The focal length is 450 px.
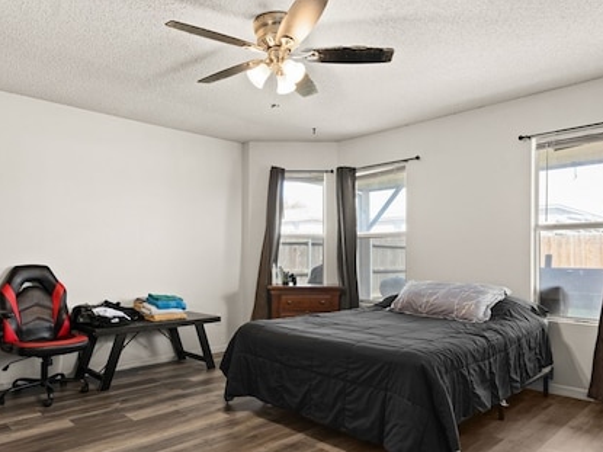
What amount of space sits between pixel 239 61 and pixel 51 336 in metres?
2.80

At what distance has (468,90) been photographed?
4.04 metres

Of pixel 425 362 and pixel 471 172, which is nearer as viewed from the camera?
pixel 425 362

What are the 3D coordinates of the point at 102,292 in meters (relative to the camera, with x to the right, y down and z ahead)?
(-2.02, 0.68, 4.48)

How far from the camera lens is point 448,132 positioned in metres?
4.75

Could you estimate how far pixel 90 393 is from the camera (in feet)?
12.2

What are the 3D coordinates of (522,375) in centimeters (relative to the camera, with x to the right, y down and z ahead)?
(162, 111, 331)

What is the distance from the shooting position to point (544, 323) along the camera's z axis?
12.5 ft

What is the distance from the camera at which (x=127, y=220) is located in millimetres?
4700

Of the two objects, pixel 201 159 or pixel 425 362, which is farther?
pixel 201 159

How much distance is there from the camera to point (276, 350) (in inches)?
125

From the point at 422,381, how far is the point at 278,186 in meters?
3.48

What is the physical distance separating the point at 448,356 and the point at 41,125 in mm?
3994

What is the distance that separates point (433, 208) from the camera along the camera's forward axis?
4817 mm

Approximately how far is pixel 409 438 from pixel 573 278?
2470mm

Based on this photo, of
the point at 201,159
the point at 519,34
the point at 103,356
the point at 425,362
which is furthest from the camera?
the point at 201,159

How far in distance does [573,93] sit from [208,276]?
408cm

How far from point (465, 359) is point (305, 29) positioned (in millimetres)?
2101

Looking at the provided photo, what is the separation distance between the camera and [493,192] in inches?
172

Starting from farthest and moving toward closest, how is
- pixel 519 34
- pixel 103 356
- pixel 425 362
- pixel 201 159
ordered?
pixel 201 159 → pixel 103 356 → pixel 519 34 → pixel 425 362

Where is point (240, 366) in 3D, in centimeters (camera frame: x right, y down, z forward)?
(-47, 109, 339)

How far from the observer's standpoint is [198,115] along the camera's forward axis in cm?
467
